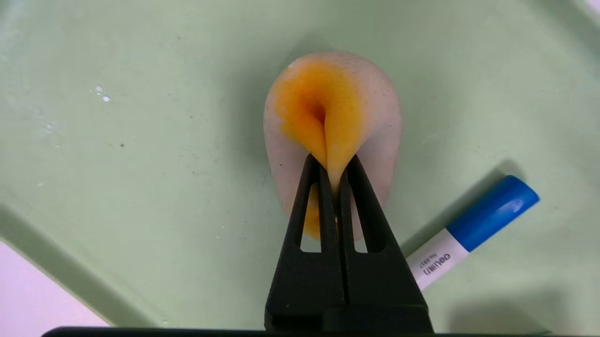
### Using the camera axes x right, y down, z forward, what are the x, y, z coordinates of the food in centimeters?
1.1, -2.4, 11.4

